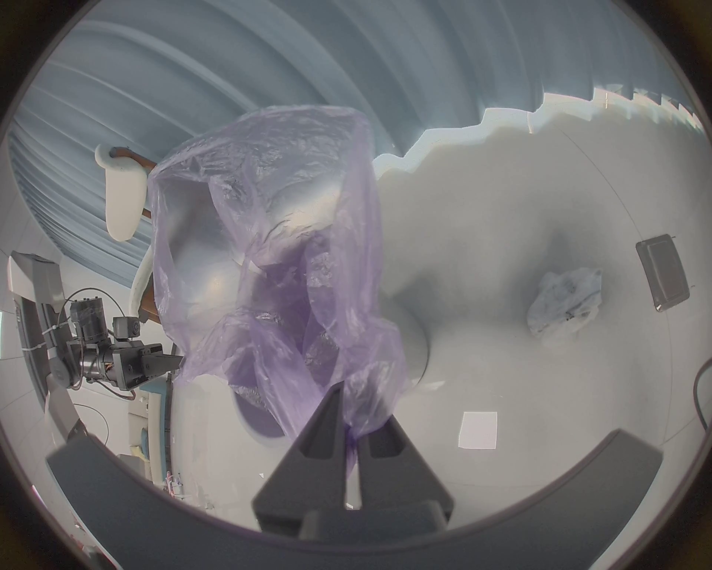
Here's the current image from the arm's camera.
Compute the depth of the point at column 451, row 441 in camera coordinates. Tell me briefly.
222 millimeters from the camera.
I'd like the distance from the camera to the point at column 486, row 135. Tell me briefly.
It's roughly 357 millimeters from the lens.
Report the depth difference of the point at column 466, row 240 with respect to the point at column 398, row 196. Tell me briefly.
Close to -148 millimeters.
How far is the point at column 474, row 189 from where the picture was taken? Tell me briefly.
Close to 342 millimeters.
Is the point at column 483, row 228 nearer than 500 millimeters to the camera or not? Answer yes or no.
yes
